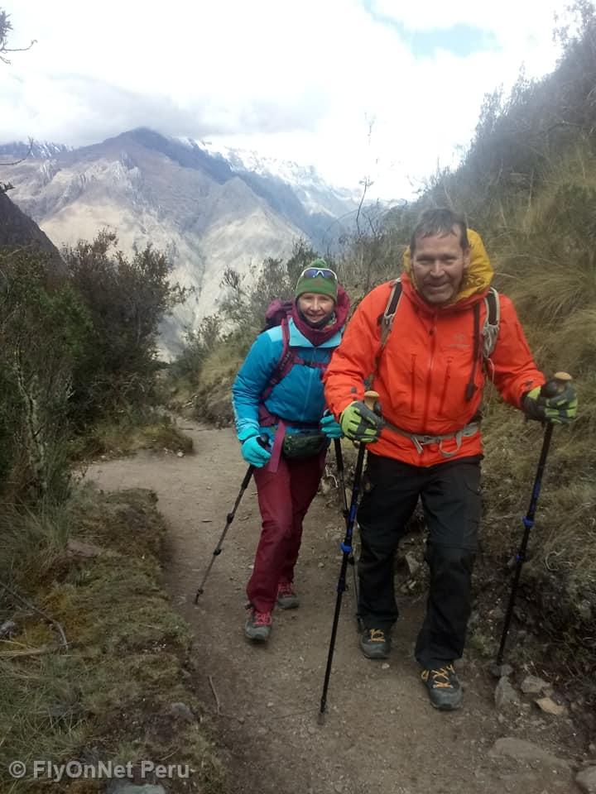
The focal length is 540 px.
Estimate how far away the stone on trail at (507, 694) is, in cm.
296.5
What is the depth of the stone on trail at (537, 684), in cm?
293.0
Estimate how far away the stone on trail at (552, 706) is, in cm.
281.1
